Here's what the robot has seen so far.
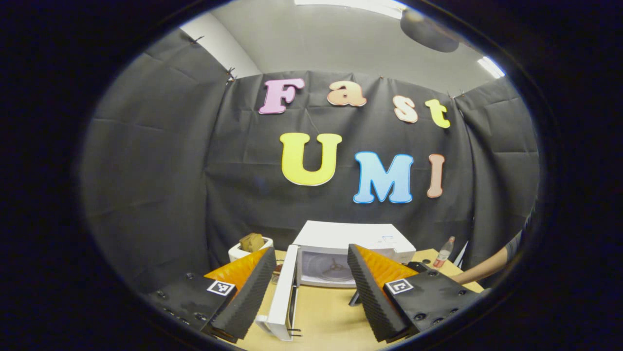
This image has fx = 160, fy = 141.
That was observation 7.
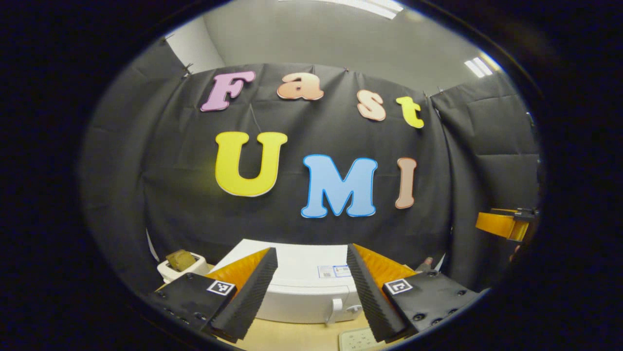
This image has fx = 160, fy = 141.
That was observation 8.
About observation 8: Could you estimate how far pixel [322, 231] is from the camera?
Around 27.4 inches
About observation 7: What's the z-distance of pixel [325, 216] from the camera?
Around 33.6 inches
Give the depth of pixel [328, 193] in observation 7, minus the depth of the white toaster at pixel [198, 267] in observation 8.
19.5 inches
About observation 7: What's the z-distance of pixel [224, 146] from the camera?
Around 34.1 inches
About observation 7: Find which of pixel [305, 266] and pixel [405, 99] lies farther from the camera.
Pixel [405, 99]
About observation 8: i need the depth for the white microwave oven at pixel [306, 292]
Around 10.7 inches
